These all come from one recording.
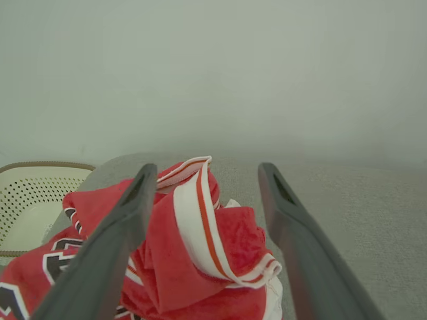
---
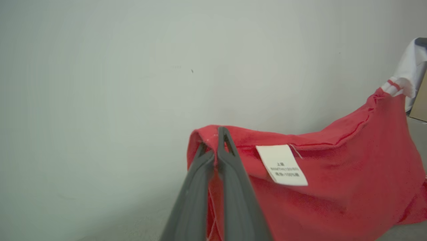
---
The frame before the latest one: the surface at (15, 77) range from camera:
16.3 inches
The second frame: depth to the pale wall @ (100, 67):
12.6 inches
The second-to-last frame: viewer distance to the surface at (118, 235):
2.9 inches
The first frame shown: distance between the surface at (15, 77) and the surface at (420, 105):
26.0 inches
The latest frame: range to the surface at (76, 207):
14.8 inches
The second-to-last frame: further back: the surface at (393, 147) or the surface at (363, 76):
The surface at (393, 147)
